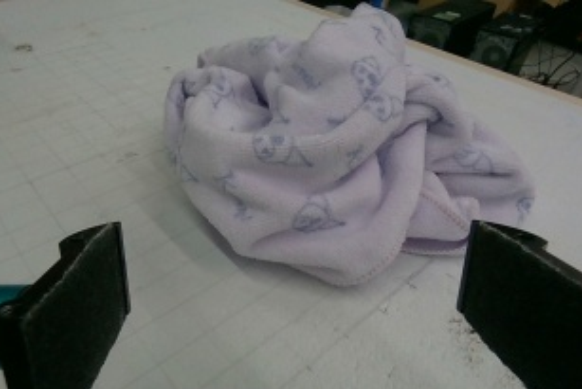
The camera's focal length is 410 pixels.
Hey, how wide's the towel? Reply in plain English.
Probably around 14.7 cm.

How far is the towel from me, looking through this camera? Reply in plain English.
Depth: 17.6 cm.

